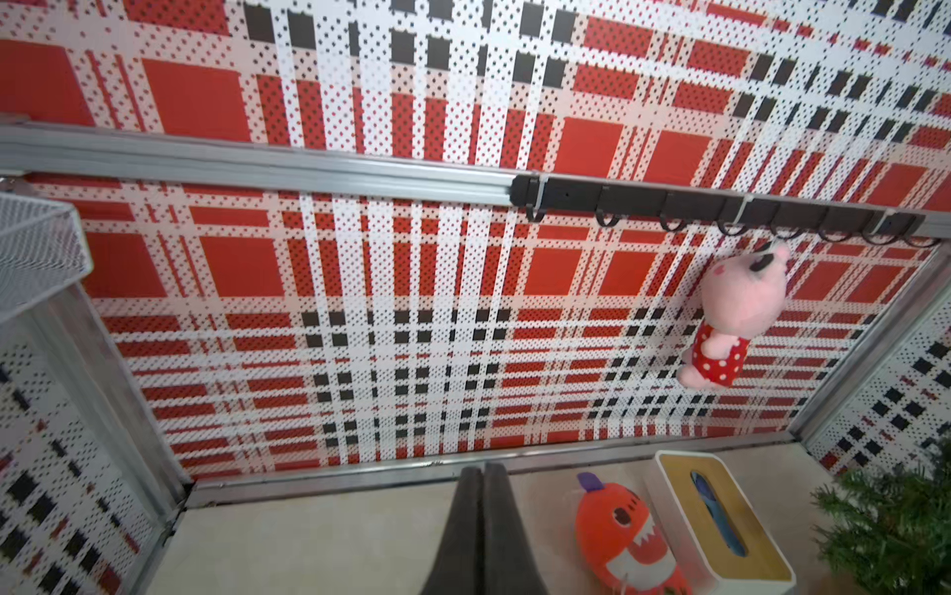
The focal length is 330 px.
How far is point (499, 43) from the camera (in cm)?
29.8
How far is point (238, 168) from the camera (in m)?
0.286
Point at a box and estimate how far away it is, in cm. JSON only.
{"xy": [738, 565], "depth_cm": 44.6}
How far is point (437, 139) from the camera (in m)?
0.331
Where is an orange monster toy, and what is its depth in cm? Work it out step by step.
Position in the image: (622, 544)
Endpoints: (586, 560), (654, 523)
Apparent span = sqrt((654 - 586)**2 + (560 - 523)**2) = 77 px
Actual span ~ 10.1 cm
Depth = focal length * actual span / apparent span = 330 * 10.1 / 77 = 43.3 cm
